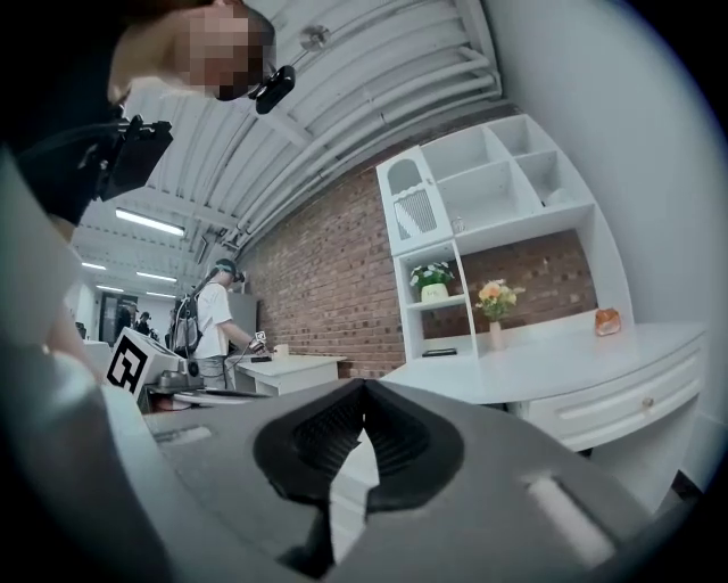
Please report the distance between the lens and the point at (x=512, y=214). Give it in cm.
Answer:
Around 71.8 centimeters
What's the range from the camera to the point at (x=513, y=362), in cm?
Answer:
Around 41.8 centimeters
Tell me how far it is between the point at (x=488, y=352) and the point at (x=397, y=345). Give it in cm.
Answer:
Around 55.6 centimeters
Between the point at (x=513, y=362) and the point at (x=320, y=267), what's the distance, in cm?
Answer:
Around 152.1 centimeters
Which is the far one, the point at (x=488, y=352) or the point at (x=330, y=241)?
Answer:
The point at (x=330, y=241)
Which is the far one, the point at (x=397, y=345) or the point at (x=320, y=267)?
Answer:
The point at (x=320, y=267)
